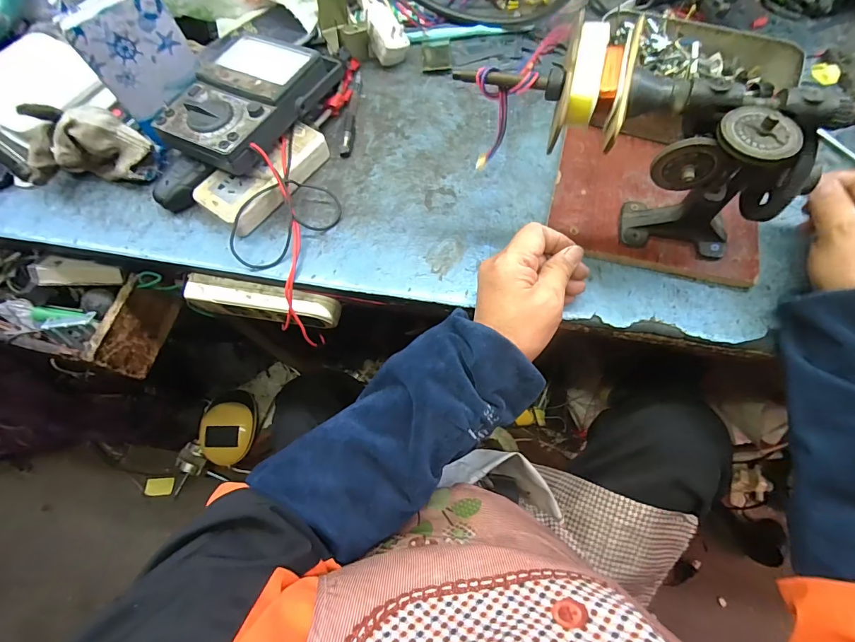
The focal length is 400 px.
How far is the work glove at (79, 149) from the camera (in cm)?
46.1
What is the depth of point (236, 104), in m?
0.43
